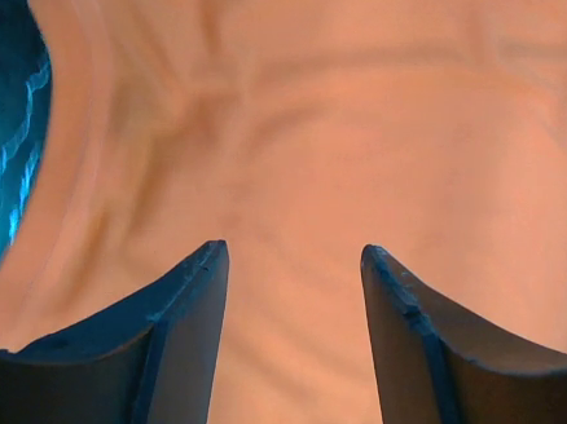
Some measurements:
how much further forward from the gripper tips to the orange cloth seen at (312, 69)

The orange cloth seen at (312, 69): 169 mm.

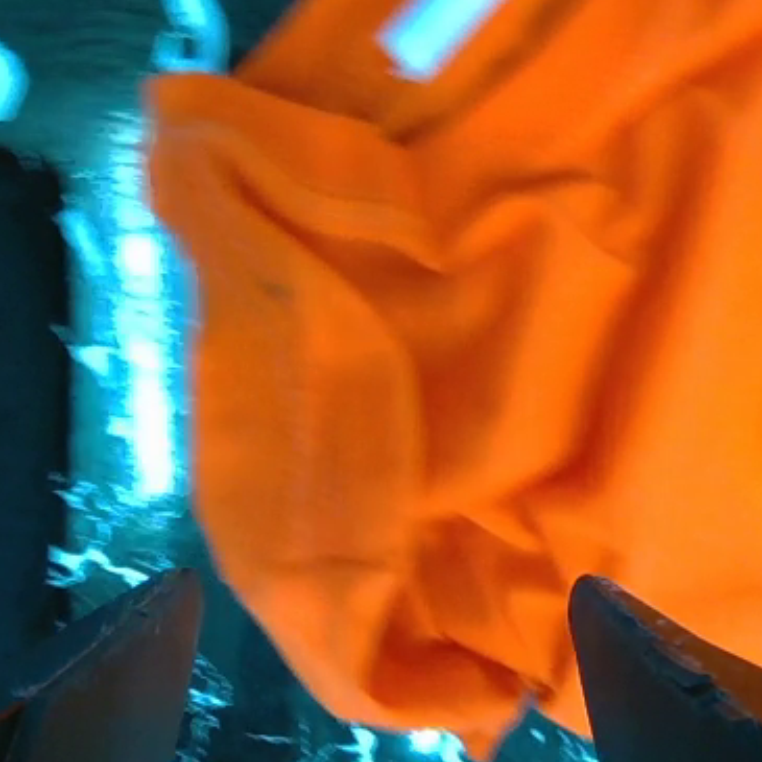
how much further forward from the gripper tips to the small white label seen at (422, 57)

The small white label seen at (422, 57): 112 mm.

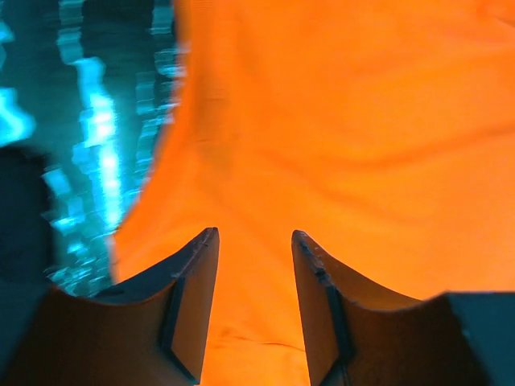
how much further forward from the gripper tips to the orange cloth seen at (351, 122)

The orange cloth seen at (351, 122): 113 mm.

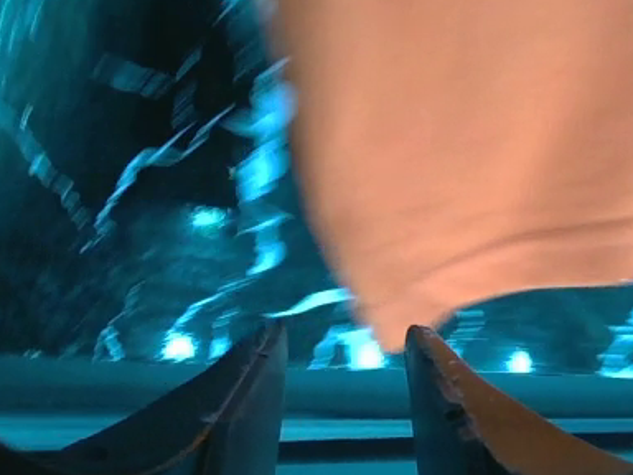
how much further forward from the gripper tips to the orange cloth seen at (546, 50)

The orange cloth seen at (546, 50): 65 mm.

